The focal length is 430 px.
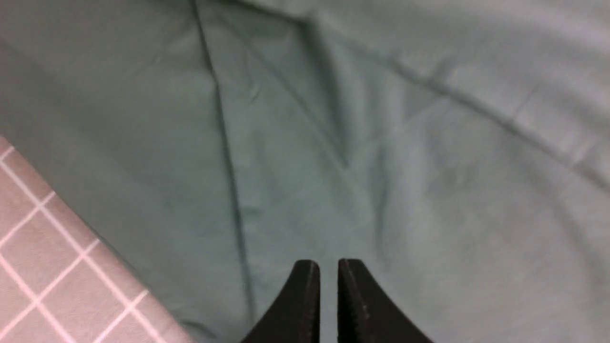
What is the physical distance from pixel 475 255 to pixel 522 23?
166 mm

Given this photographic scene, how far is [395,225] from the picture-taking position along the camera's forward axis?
0.278 meters

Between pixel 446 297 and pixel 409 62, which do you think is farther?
pixel 409 62

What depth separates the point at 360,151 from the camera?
29.1cm

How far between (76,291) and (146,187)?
77mm

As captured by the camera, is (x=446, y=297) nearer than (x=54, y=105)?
Yes

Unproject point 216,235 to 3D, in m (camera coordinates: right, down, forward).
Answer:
(-0.064, 0.037, 0.284)

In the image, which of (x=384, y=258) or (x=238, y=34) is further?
(x=238, y=34)

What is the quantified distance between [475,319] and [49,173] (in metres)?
0.294

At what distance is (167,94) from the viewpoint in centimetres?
31.3

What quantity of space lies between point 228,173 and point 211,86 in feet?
0.220

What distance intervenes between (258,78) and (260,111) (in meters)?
0.025

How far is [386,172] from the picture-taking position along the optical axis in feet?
0.940

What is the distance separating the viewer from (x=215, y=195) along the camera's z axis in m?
0.291

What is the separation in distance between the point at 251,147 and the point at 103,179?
0.335ft

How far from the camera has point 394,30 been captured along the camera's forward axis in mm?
308

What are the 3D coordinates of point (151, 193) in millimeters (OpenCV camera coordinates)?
(-110, 9, 293)

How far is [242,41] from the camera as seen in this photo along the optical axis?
1.048 ft

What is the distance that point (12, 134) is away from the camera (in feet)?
1.011

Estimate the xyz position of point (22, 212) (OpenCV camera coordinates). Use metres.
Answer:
(-0.194, 0.022, 0.289)

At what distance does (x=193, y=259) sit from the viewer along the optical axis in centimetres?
28.0
